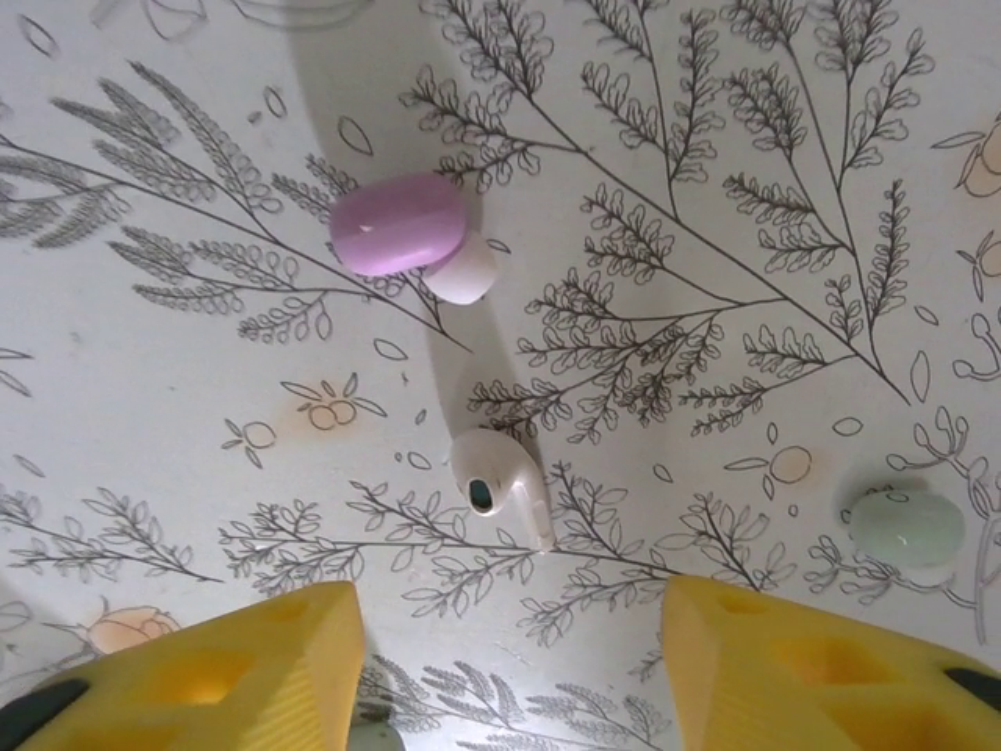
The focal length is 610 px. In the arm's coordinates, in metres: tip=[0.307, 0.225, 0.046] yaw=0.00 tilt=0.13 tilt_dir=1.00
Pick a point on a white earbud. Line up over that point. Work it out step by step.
White earbud: at (498, 477)
Where the gripper would land: (499, 508)
Offset right in the picture ≈ 0.000 m
Offset up in the picture ≈ 0.006 m
Picture right, in the arm's axes = (cos(yaw), sin(yaw)) = (cos(0.00), sin(0.00)) = (1.000, 0.000)
Picture up, in the arm's axes = (-sin(yaw), cos(yaw)) = (0.000, 1.000)
Move = offset right × picture right + offset up × picture up = 0.000 × (1.000, 0.000) + 0.006 × (0.000, 1.000) = (0.000, 0.006) m
New position = tip + move = (0.307, 0.225) + (0.000, 0.006) = (0.307, 0.231) m
Distance to move = √(0.000² + 0.006²) = 0.006 m
Already lined up (within 0.02 m)? 0.006 < 0.02, so yes
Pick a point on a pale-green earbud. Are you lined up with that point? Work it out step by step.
Pale-green earbud: at (907, 528)
Where the gripper would land: (499, 508)
Offset right in the picture ≈ 0.084 m
Offset up in the picture ≈ -0.007 m
Picture right, in the arm's axes = (cos(yaw), sin(yaw)) = (cos(0.00), sin(0.00)) = (1.000, 0.000)
Picture up, in the arm's axes = (-sin(yaw), cos(yaw)) = (0.000, 1.000)
Move = offset right × picture right + offset up × picture up = 0.084 × (1.000, 0.000) + (-0.007) × (0.000, 1.000) = (0.084, -0.007) m
New position = tip + move = (0.307, 0.225) + (0.084, -0.007) = (0.391, 0.218) m
Distance to move = √(0.084² + (-0.007)²) = 0.084 m
Lined up (within 0.02 m)? 0.084 ≥ 0.02, so no
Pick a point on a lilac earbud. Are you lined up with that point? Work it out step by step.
Lilac earbud: at (399, 224)
Where the gripper would land: (499, 508)
Offset right in the picture ≈ -0.015 m
Offset up in the picture ≈ 0.056 m
Picture right, in the arm's axes = (cos(yaw), sin(yaw)) = (cos(0.00), sin(0.00)) = (1.000, 0.000)
Picture up, in the arm's axes = (-sin(yaw), cos(yaw)) = (0.000, 1.000)
Move = offset right × picture right + offset up × picture up = -0.015 × (1.000, 0.000) + 0.056 × (0.000, 1.000) = (-0.015, 0.056) m
New position = tip + move = (0.307, 0.225) + (-0.015, 0.056) = (0.292, 0.281) m
Distance to move = √((-0.015)² + 0.056²) = 0.058 m
Lined up (within 0.02 m)? 0.058 ≥ 0.02, so no
